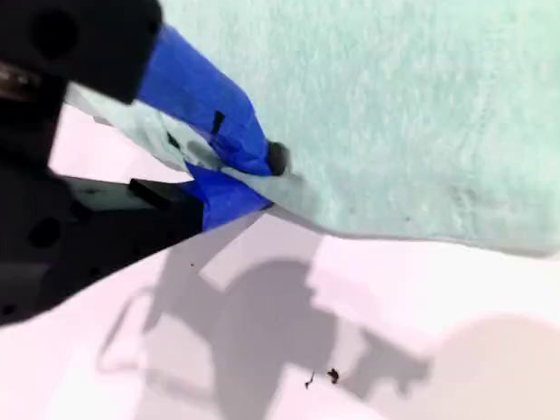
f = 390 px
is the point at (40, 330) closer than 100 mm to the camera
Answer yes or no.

no

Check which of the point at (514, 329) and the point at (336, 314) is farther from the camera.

The point at (336, 314) sits farther back.

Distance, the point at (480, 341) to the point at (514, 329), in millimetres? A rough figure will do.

Somewhere around 8 mm.

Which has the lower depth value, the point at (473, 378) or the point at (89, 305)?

It looks like the point at (473, 378) is nearer.

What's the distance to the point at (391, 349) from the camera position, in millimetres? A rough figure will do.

Roughly 93 mm.

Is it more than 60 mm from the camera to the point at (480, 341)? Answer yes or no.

yes

